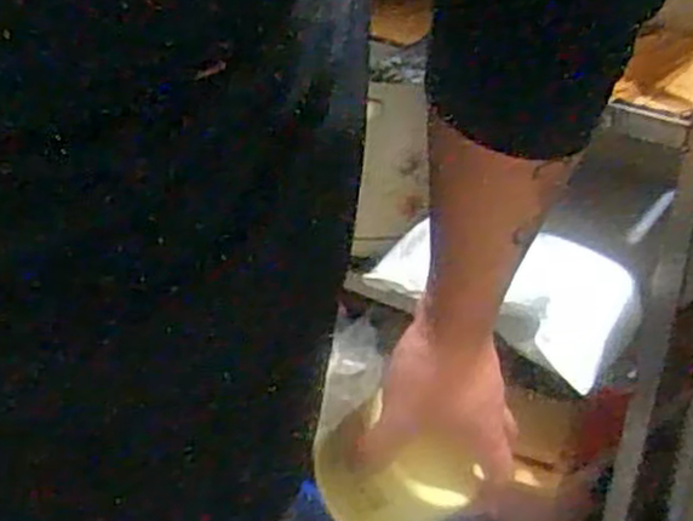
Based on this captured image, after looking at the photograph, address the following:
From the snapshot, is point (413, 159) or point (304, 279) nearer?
point (304, 279)

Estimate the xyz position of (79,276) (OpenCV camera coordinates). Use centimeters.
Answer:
(-14.3, 0.8, 52.4)

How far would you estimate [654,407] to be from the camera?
0.931m

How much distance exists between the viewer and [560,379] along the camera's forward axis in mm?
855

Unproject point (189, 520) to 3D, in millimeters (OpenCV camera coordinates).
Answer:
(-86, 146, 543)

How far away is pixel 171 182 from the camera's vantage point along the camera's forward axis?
0.514 metres

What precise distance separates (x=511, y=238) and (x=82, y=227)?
0.232 metres

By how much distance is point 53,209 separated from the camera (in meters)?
0.520

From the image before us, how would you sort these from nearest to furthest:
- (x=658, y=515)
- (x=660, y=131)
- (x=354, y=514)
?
(x=354, y=514) < (x=660, y=131) < (x=658, y=515)

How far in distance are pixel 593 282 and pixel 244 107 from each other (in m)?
0.463

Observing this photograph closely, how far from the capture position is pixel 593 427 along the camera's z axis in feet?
3.351

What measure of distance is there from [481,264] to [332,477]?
20.4 cm

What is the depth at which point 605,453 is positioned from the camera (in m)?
1.007

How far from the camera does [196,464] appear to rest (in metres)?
0.540

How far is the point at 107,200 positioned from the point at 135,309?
61 millimetres

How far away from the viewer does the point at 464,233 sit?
0.518 metres

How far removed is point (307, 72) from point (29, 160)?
0.155 metres

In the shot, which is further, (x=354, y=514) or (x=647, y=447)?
(x=647, y=447)

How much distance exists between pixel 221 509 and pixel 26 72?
0.864 ft

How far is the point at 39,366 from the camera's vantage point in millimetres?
530

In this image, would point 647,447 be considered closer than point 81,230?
No

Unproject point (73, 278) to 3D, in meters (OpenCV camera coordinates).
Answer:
(-0.146, 0.009, 0.525)

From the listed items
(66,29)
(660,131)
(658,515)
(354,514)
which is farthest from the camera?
(658,515)
